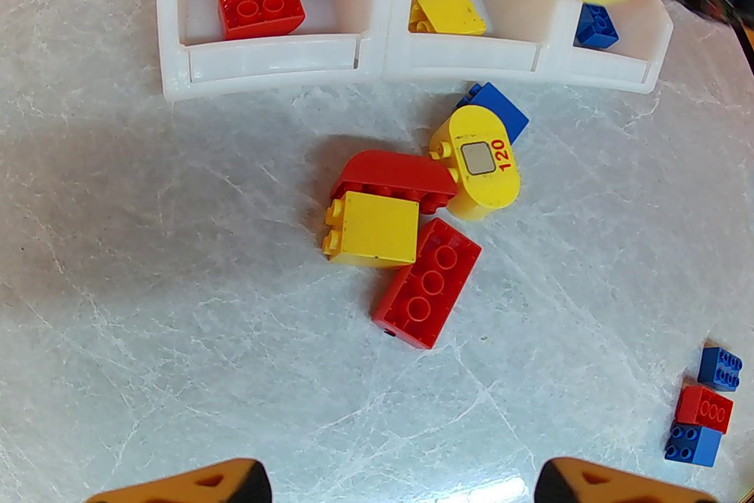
The gap between the jaw tips and the blue brick at (692,443) is about 33.0 cm.
The separation between the fingertips and the dark blue lego at (488,97) measures 25.3 cm.
